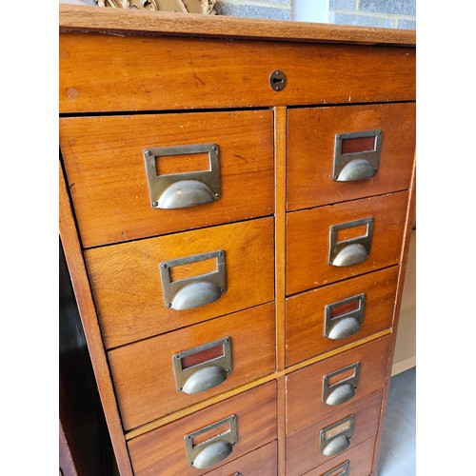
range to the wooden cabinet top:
79.4cm
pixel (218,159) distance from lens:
87.6cm
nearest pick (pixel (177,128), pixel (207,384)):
pixel (177,128)
